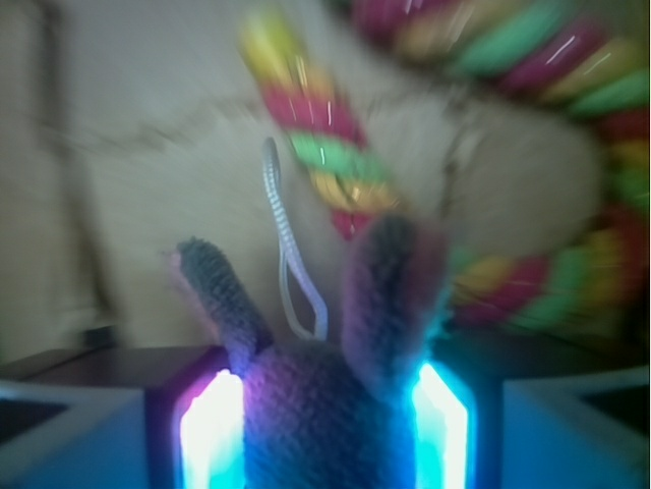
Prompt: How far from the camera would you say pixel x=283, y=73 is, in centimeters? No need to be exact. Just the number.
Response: 9

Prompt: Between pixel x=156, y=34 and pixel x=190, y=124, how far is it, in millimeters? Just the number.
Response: 27

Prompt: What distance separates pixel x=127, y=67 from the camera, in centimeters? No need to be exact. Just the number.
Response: 9

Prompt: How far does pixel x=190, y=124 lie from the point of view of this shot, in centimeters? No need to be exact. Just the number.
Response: 9

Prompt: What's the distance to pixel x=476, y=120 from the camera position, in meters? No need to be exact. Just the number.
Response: 0.09

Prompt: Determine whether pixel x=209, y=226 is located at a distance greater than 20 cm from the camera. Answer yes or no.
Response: no

